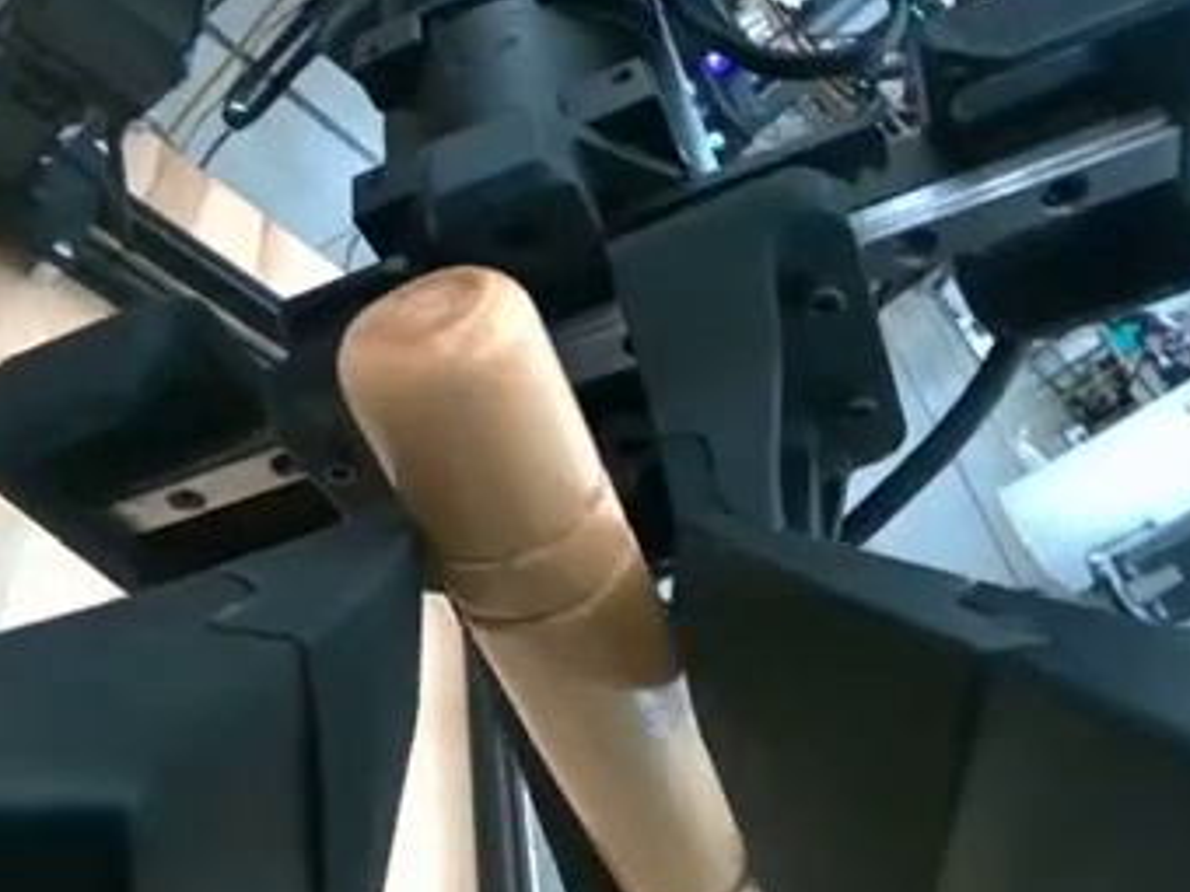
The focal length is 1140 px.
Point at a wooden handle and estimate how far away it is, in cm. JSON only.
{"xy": [456, 383], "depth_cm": 9.3}
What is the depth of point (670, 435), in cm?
13.6
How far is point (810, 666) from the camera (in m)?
0.08
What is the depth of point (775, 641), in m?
0.08
